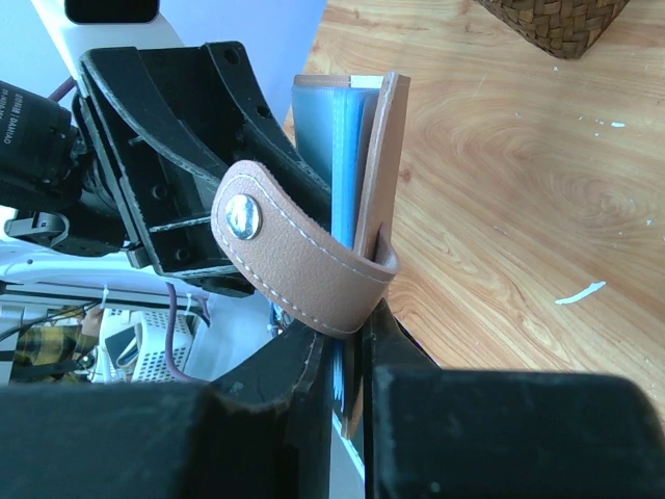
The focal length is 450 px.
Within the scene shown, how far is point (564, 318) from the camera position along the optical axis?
267mm

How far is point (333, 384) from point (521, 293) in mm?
221

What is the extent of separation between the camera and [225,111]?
0.702 feet

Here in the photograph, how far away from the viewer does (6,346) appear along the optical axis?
2.487 ft

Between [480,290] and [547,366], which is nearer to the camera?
[547,366]

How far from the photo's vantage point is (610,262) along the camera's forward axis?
0.25 m

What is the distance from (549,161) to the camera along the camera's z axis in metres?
0.29

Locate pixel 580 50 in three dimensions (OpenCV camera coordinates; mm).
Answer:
(165, -133, 282)

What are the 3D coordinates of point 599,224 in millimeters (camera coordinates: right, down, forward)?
(163, -16, 258)

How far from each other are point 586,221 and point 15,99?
0.33 meters

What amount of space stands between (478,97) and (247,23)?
448 millimetres

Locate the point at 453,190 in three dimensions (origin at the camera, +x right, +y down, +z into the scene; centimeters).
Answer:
(10.3, -5.0, 36.9)

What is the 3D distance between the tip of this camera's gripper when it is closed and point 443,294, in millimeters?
229

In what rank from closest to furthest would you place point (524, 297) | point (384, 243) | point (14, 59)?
1. point (384, 243)
2. point (524, 297)
3. point (14, 59)

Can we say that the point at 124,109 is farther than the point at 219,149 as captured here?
No

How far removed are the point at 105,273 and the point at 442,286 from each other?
0.62m

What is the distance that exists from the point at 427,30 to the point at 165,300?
2.140ft

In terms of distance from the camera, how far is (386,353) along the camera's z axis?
0.09 metres

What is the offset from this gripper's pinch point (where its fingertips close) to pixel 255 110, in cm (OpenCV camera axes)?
(-4.3, -8.3, 6.4)

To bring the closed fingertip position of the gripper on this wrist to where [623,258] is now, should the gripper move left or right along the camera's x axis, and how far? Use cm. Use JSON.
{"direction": "right", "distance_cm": 16.1}

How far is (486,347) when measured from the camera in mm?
314

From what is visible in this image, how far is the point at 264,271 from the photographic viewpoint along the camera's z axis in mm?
100

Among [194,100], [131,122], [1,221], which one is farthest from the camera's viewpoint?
[1,221]

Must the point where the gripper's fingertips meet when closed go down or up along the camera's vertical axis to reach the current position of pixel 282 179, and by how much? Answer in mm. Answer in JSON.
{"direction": "up", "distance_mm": 48}

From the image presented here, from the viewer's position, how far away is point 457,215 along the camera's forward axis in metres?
0.36

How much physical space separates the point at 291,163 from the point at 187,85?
0.206 ft

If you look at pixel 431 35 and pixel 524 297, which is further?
pixel 431 35
